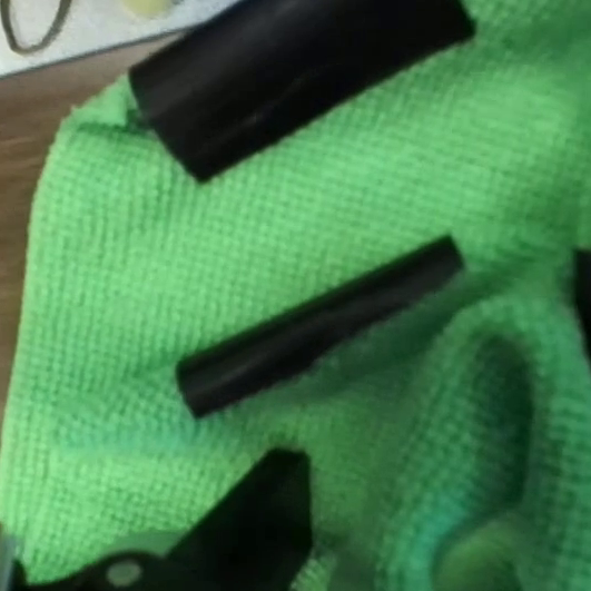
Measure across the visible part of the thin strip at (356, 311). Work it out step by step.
Real size ≈ 5.5 cm
Opposite edges: (182, 394), (463, 261)
Apparent size = √((463 − 182)² + (394 − 261)²) = 311 px
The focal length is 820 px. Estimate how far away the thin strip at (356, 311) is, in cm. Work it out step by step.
Distance from the camera = focal length × real size ÷ apparent size = 820 × 5.5 ÷ 311 = 14.5 cm
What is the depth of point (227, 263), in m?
0.147
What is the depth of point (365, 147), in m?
0.142
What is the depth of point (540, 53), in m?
0.136
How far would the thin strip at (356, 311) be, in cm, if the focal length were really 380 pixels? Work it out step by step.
Distance from the camera = focal length × real size ÷ apparent size = 380 × 5.5 ÷ 311 = 6.7 cm
